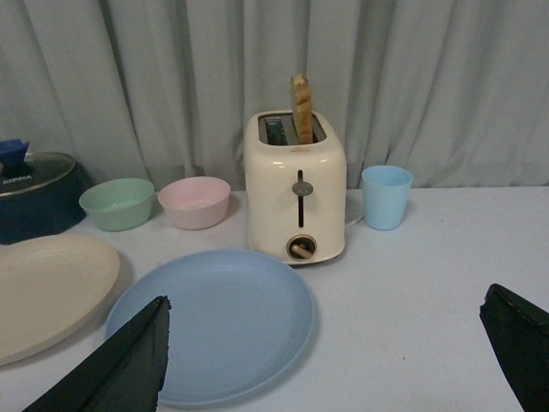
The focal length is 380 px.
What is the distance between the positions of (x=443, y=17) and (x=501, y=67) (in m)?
0.129

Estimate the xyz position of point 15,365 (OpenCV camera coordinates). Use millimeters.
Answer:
(-271, 167, 398)

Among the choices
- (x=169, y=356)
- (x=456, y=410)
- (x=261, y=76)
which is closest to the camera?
(x=456, y=410)

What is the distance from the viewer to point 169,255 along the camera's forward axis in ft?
1.841

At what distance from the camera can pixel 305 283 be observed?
0.458 meters

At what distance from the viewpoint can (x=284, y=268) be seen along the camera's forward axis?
485 mm

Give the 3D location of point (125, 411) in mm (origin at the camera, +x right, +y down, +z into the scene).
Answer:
(-30, 41, 76)

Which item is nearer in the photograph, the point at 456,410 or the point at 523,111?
the point at 456,410

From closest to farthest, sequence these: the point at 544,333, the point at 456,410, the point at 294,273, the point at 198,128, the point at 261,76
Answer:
the point at 544,333
the point at 456,410
the point at 294,273
the point at 261,76
the point at 198,128

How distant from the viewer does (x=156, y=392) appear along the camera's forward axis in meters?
0.090

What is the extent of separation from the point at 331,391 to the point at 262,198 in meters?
0.228

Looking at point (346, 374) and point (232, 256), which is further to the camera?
point (232, 256)

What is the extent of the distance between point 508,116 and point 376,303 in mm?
411

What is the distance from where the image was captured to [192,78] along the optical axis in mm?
609

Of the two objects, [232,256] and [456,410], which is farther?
[232,256]

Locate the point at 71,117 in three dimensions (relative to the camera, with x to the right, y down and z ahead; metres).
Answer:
(-0.334, -0.145, 0.635)

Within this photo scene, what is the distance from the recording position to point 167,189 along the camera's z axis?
0.651 metres

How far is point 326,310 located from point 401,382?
0.384 feet

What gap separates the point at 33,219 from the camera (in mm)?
586

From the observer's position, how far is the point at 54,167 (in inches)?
24.71

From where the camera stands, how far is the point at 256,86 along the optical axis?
605mm

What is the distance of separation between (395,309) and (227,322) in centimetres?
19.8

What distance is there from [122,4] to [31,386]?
50.7 cm
